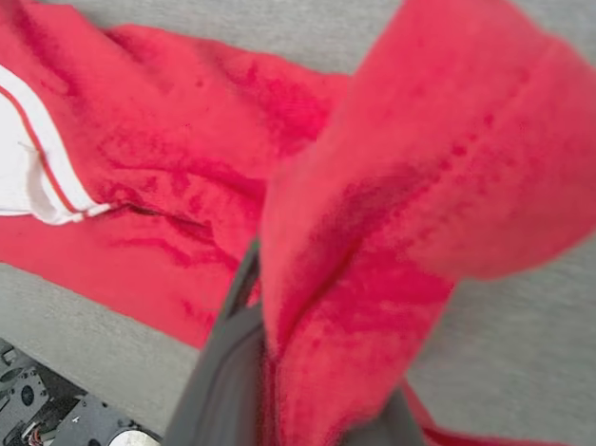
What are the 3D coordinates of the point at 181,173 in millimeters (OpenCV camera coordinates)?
(-56, -24, 220)

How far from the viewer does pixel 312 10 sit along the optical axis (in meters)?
0.201

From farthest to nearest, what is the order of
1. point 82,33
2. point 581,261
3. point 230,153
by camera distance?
point 82,33
point 230,153
point 581,261

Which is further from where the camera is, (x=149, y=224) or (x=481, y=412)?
(x=149, y=224)

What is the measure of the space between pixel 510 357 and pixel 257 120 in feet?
0.444

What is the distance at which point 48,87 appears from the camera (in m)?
0.243

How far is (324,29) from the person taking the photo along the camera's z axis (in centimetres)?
19.8

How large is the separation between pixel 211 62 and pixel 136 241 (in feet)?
0.315

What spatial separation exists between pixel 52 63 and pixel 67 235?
96 millimetres

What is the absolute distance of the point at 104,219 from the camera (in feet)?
0.800

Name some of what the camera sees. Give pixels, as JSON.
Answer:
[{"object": "red cloth", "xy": [400, 197]}]

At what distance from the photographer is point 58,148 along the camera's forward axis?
0.792 feet

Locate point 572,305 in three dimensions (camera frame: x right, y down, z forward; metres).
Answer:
(0.094, 0.028, 0.161)

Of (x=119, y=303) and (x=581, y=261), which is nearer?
(x=581, y=261)

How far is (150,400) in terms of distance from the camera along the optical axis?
0.793 feet

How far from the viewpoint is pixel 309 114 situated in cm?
19.1

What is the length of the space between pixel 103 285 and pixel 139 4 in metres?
0.150

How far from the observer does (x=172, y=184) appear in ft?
0.725
